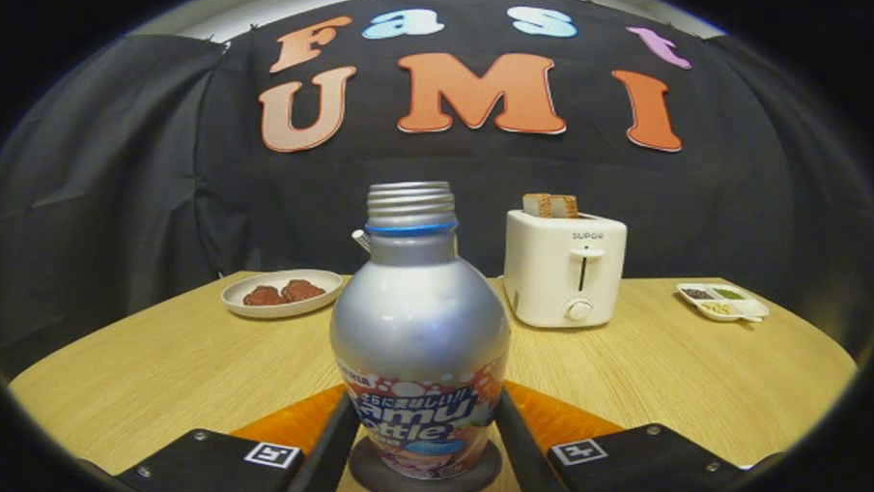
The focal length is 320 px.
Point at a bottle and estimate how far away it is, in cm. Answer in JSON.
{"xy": [419, 315], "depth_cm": 9.4}
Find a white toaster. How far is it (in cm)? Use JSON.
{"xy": [565, 250], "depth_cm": 35.6}
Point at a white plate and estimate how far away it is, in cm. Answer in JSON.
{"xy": [324, 279], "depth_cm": 58.9}
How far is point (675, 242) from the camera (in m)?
0.603
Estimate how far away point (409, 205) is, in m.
0.095
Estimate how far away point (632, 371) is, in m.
0.265
